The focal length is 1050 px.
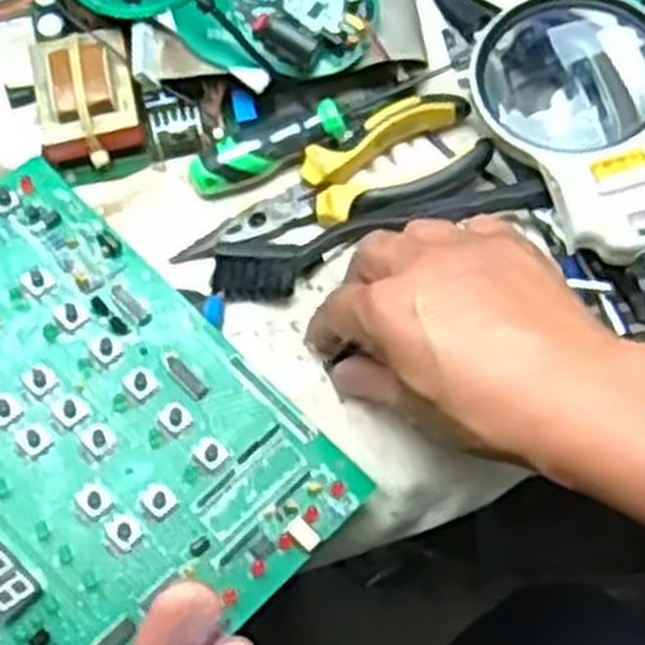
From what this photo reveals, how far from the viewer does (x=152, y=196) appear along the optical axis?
0.53 m

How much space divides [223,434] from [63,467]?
67mm

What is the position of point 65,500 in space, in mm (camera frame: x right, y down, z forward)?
(-105, 73, 426)

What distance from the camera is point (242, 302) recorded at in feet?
1.63

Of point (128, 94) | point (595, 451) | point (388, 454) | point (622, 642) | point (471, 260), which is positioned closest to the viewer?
point (595, 451)

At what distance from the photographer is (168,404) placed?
446 mm

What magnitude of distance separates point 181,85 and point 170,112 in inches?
0.57

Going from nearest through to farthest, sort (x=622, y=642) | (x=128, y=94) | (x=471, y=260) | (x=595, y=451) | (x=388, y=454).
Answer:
(x=595, y=451)
(x=471, y=260)
(x=388, y=454)
(x=128, y=94)
(x=622, y=642)

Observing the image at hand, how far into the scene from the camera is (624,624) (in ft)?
2.06

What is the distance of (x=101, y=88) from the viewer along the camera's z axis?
51.9 centimetres

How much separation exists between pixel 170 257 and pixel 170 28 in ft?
0.36

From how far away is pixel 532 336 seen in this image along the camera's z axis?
1.256 feet

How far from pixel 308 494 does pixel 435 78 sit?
230 mm

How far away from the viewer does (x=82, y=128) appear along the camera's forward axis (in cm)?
51.8

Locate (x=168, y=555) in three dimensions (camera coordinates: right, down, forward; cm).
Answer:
(-6.3, 9.5, 42.6)

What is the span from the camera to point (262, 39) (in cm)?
51.2

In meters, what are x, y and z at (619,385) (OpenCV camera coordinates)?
(0.105, 0.022, 0.367)

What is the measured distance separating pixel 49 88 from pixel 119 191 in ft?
0.20

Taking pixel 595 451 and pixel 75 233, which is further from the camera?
pixel 75 233

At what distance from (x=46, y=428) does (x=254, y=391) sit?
0.09 m

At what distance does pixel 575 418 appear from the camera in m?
0.37

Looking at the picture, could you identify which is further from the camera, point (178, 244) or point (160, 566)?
point (178, 244)

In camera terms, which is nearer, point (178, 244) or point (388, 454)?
point (388, 454)
